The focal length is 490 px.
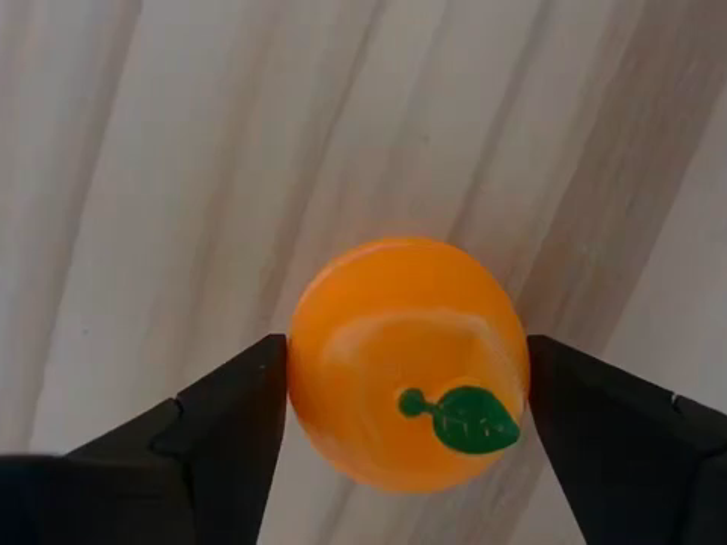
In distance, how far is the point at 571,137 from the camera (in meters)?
0.120

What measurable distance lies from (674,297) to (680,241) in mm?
15

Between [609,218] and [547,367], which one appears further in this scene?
[609,218]

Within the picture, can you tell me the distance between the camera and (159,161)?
122 millimetres

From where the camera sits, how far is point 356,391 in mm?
85

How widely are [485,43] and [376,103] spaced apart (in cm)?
3.0

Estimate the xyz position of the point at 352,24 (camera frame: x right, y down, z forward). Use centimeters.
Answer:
(-0.3, -5.9, 11.7)

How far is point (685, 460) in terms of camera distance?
60 mm

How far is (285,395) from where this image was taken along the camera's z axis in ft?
0.335

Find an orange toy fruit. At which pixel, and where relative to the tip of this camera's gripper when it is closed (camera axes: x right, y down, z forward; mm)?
(403, 364), offset (-3, -5, -26)

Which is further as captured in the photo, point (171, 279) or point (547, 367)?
point (171, 279)

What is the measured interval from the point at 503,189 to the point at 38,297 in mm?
123

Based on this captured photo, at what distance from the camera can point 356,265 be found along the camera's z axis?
0.310 feet

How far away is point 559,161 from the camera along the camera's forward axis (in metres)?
0.121

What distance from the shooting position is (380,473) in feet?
0.288

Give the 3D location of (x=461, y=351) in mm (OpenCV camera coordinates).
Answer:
(17, 14, 83)

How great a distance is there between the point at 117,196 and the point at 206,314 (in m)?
0.037

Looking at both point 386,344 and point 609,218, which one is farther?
point 609,218
